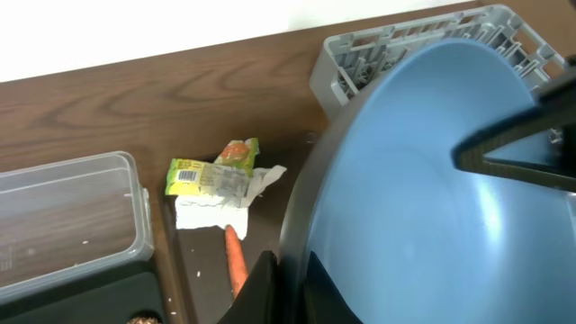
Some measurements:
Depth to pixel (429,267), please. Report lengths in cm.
18.2
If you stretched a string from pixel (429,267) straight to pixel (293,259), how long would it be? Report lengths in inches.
5.4
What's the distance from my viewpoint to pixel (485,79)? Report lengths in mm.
153
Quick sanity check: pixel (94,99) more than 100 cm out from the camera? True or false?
false
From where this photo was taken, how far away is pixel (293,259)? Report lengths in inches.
3.2
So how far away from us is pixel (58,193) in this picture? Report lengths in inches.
15.1
